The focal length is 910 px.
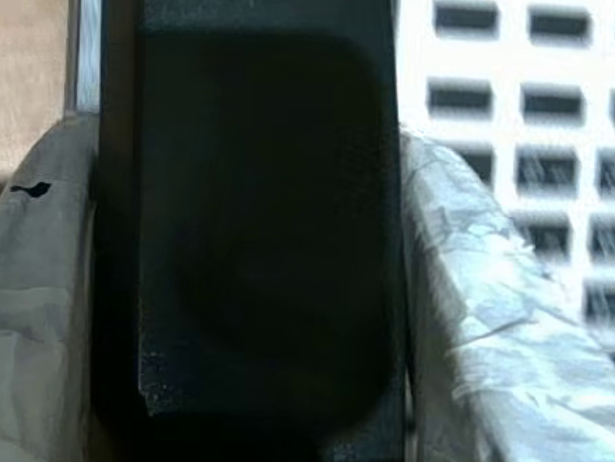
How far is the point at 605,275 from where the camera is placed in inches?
9.10

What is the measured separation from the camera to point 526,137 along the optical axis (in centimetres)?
22.2

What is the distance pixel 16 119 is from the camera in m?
0.231

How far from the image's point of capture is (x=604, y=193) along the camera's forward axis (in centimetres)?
23.0

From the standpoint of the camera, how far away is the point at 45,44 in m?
0.233

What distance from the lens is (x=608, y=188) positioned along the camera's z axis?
230 mm

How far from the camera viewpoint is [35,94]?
0.233m

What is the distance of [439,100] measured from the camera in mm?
213

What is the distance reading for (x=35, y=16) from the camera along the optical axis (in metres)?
0.232
